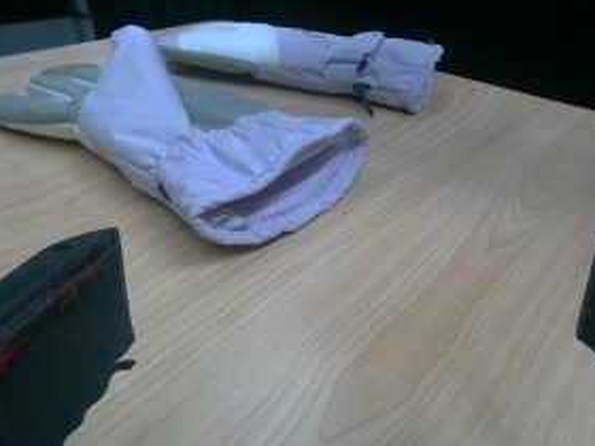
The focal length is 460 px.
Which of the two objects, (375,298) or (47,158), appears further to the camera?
(47,158)

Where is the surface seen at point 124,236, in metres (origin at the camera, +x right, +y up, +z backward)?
(-0.081, -0.007, -0.217)

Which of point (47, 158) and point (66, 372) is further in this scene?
point (47, 158)

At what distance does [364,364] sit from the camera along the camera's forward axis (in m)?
0.16

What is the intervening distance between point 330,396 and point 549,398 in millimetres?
72

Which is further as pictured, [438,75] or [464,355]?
[438,75]

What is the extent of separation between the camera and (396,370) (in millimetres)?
156

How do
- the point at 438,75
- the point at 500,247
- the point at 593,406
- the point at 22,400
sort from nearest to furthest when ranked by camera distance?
the point at 22,400 → the point at 593,406 → the point at 500,247 → the point at 438,75

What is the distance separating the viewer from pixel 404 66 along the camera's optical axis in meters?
0.36

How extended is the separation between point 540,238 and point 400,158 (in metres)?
0.10

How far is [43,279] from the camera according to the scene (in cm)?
6.9

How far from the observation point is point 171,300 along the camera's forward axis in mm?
182

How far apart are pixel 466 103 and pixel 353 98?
3.66 inches

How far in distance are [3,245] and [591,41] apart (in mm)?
477

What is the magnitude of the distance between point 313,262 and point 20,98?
0.23 m

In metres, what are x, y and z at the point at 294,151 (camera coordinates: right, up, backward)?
(-0.001, 0.033, -0.217)

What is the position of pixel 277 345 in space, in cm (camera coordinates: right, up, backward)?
(-0.7, -4.4, -16.5)

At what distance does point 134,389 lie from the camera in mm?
148

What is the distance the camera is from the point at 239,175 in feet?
0.69

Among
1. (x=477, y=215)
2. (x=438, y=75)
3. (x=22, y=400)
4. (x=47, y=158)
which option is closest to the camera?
(x=22, y=400)

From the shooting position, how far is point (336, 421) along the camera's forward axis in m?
0.14

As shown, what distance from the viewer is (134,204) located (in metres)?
0.24

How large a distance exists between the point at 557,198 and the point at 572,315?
0.320 ft
